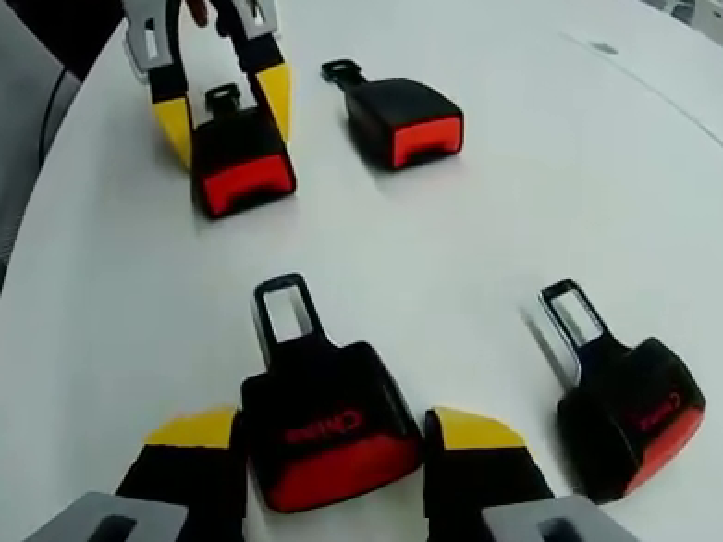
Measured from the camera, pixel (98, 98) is 33 cm away.
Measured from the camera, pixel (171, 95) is 19 cm away.
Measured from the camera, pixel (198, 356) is 15 cm away.
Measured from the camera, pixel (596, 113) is 26 cm away.
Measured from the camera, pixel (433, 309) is 16 cm away.
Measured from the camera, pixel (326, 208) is 20 cm away.
